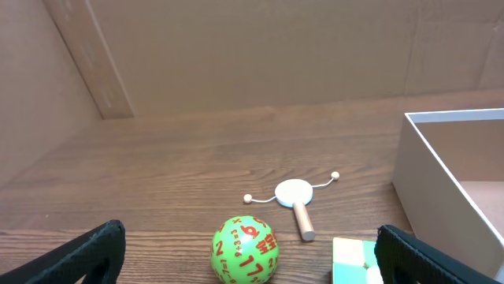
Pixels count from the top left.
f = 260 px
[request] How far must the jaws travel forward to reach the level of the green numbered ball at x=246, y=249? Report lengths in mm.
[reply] 84 millimeters.
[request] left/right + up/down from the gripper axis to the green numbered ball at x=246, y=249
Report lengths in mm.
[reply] Left by 5 millimeters, down by 105 millimeters.
